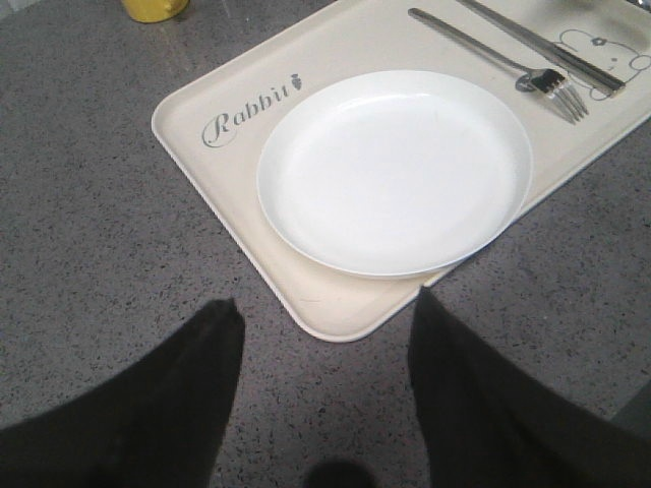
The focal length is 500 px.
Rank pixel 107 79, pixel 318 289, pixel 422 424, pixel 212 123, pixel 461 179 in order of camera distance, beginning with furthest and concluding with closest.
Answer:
pixel 107 79, pixel 212 123, pixel 461 179, pixel 318 289, pixel 422 424

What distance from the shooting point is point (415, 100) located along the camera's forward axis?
39.2 cm

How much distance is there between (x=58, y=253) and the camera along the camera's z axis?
14.37 inches

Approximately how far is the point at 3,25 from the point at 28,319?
37.7 cm

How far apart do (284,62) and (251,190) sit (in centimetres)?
14.3

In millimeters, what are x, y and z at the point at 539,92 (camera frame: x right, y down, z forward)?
(166, -101, 391)

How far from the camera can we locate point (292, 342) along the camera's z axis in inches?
12.06

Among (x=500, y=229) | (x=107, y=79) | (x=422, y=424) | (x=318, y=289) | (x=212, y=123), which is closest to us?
(x=422, y=424)

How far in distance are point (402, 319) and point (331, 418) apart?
7.1 cm

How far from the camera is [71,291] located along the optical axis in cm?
34.5

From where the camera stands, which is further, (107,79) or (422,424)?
(107,79)

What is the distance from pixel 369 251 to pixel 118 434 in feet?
0.871

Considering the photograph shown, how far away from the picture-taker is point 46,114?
453mm

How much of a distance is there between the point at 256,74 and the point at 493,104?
0.674ft

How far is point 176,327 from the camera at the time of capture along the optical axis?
0.321 metres

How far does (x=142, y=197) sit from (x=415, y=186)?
8.12 inches

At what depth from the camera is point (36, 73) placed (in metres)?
0.488

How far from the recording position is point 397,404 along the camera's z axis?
279 millimetres

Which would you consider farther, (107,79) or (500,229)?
(107,79)

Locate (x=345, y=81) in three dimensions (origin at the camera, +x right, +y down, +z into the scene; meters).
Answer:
(0.015, -0.111, 0.396)

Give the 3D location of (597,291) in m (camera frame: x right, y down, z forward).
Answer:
(0.162, 0.042, 0.301)

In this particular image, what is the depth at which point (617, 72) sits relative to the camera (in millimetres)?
392

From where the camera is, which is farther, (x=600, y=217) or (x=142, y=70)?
(x=142, y=70)
